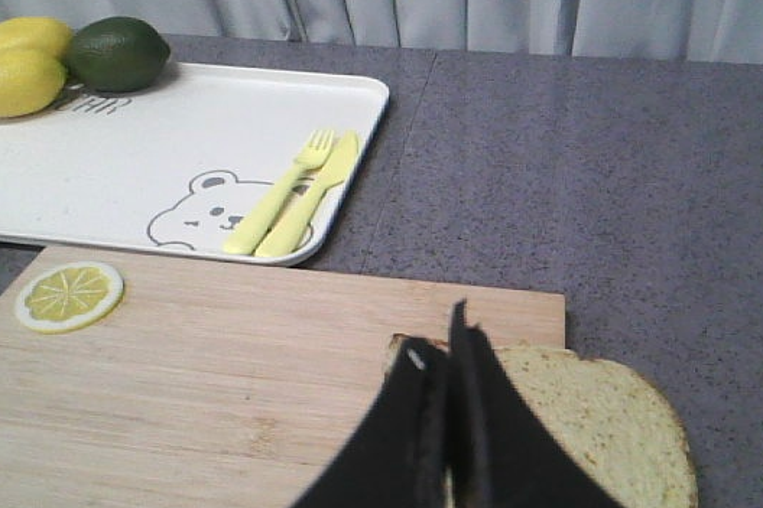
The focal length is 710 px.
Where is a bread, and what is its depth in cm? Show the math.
Location: (604, 413)
Edges: (537, 346), (697, 506)
Size in the image = √((697 − 537)² + (506 − 346)²) = 226 px
Real size ≈ 10.1 cm
Depth = focal length × real size ÷ size in the image = 710 × 10.1 ÷ 226 = 31.7 cm
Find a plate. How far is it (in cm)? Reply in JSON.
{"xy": [155, 171], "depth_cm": 55.1}
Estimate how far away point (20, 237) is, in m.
0.471
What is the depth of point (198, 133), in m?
0.597
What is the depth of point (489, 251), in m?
0.475
